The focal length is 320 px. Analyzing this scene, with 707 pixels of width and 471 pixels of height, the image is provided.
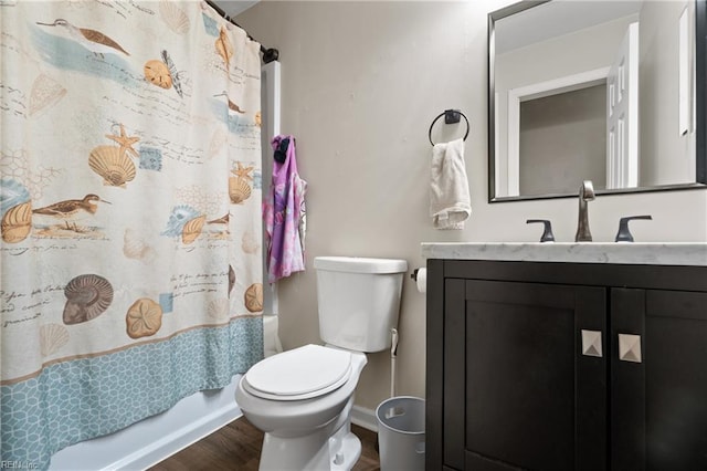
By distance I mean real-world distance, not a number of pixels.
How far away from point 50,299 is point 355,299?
1044mm

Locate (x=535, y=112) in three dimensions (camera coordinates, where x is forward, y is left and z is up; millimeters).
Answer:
(1229, -688, 467)

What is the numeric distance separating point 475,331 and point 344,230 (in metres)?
0.93

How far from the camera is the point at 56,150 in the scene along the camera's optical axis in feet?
3.49

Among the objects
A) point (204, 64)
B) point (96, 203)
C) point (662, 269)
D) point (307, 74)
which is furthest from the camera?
point (307, 74)

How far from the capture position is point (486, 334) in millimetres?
845

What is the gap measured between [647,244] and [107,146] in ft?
5.30

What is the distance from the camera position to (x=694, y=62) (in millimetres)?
963

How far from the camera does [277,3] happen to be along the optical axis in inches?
76.1

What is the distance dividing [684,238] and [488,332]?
71 centimetres

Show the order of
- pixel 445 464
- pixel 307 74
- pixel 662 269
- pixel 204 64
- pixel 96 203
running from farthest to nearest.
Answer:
1. pixel 307 74
2. pixel 204 64
3. pixel 96 203
4. pixel 445 464
5. pixel 662 269

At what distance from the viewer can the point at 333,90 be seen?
1713 millimetres

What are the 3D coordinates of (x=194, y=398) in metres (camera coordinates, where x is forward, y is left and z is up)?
(1.48, 0.72, -0.74)

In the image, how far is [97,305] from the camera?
115 centimetres

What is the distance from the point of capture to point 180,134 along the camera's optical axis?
1396 mm

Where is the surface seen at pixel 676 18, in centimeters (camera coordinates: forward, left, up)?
(101, -100, 67)

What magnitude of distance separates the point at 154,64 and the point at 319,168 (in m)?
0.84

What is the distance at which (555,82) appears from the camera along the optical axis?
47.3 inches

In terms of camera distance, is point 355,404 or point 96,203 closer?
point 96,203

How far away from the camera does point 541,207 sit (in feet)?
3.89

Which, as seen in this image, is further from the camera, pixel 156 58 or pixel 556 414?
pixel 156 58

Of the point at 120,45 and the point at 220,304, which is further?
the point at 220,304

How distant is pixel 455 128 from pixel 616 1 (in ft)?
2.09
